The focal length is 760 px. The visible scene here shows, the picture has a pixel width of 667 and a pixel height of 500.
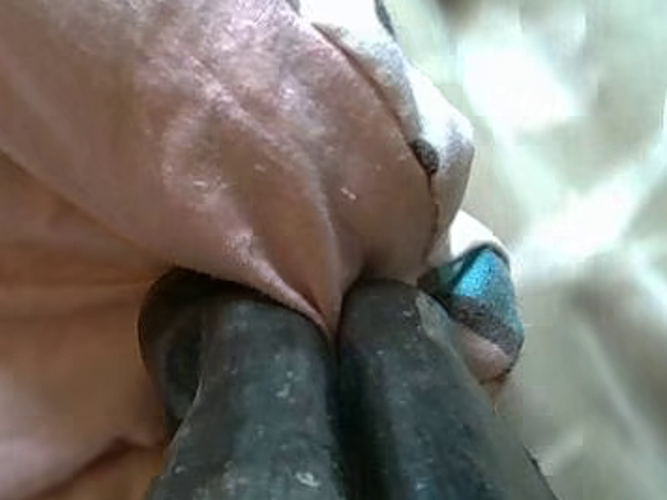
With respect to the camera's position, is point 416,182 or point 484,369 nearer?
point 416,182

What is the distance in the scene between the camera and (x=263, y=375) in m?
0.066

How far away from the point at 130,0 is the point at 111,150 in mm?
16

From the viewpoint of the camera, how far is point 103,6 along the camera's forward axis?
2.84 inches

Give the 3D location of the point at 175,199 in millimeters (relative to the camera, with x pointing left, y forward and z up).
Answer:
(17, 78, 5)

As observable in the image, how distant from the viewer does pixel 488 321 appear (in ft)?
0.346

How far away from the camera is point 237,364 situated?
0.068m

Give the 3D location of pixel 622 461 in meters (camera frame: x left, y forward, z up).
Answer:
(-0.062, 0.162, -0.045)

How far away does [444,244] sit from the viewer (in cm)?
10.1

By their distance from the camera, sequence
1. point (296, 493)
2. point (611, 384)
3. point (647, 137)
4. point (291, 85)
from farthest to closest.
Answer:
1. point (647, 137)
2. point (611, 384)
3. point (291, 85)
4. point (296, 493)

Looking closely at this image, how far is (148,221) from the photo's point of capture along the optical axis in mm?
83

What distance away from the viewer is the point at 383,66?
0.082 m

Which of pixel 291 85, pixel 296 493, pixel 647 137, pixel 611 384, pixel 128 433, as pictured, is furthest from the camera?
pixel 647 137

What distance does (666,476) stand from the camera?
162 millimetres

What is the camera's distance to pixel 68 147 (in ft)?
0.270

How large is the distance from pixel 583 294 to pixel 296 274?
110 mm

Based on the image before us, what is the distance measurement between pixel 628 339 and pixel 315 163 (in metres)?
0.116

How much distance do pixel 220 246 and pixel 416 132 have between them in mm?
26

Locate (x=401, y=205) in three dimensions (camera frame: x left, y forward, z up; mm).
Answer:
(-8, 87, 5)

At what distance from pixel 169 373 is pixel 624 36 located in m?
0.174

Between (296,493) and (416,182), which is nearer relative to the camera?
(296,493)

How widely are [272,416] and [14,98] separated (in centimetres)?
4.7
